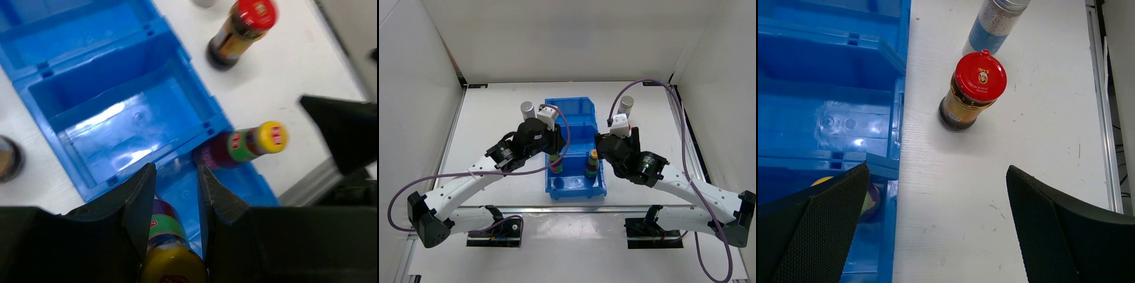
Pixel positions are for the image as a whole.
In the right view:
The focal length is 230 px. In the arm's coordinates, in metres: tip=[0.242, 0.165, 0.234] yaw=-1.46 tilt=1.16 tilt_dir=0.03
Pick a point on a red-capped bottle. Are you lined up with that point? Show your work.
Red-capped bottle: pixel (973, 88)
Spot straight below the gripper: (916, 192)
Error right in the image: about 0.054 m
Error up in the image: about 0.114 m
Image right, in the arm's axes = (cos(yaw), sin(yaw)) = (cos(-1.46), sin(-1.46)) = (0.111, -0.994)
Image up, in the arm's axes = (-sin(yaw), cos(yaw)) = (0.994, 0.111)
Move = error right * image right + error up * image up = 0.054 * (0.111, -0.994) + 0.114 * (0.994, 0.111) = (0.119, -0.041) m
Target = tip + move = (0.242, 0.165) + (0.119, -0.041) = (0.361, 0.124) m
Length of the move = sqrt(0.119^2 + (-0.041)^2) = 0.126 m
Lined up (within 0.02 m)? 0.126 >= 0.02, so no
